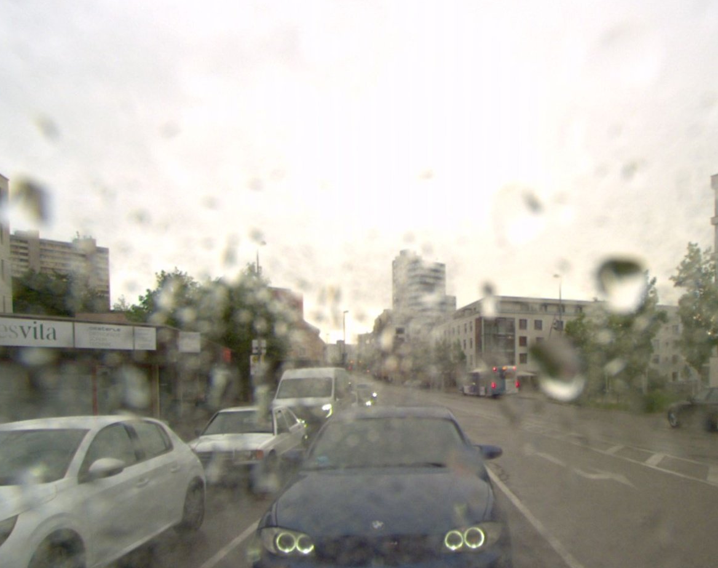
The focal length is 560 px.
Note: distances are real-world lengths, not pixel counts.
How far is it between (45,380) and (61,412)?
3.76ft

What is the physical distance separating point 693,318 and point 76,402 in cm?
2426

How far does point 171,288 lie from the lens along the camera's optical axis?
4699cm

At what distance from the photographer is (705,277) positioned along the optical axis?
74.5 ft

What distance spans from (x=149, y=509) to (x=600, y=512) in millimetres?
5421

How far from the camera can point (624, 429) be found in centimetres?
1812

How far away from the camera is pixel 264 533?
11.9ft

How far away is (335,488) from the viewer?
4.12 meters

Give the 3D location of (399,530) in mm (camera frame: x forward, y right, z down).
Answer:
(3262, 259, 1527)

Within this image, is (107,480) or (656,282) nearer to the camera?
(107,480)

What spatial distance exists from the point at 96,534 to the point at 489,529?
318 cm

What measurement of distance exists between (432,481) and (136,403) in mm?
23316

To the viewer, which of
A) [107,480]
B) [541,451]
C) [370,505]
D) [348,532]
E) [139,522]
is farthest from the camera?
[541,451]

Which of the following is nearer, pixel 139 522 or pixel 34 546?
pixel 34 546

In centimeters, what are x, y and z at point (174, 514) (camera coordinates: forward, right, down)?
(583, -195, 245)

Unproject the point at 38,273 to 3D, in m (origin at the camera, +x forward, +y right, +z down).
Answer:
(63.71, -32.90, -0.44)

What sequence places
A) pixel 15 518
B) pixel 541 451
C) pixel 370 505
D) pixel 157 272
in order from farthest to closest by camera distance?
pixel 157 272 > pixel 541 451 > pixel 15 518 > pixel 370 505

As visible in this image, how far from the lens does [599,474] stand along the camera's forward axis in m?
9.58

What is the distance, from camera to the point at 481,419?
26.2 metres

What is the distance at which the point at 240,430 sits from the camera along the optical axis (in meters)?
11.7

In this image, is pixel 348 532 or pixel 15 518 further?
pixel 15 518

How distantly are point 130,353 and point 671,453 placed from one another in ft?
57.4

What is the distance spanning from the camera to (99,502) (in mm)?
4682
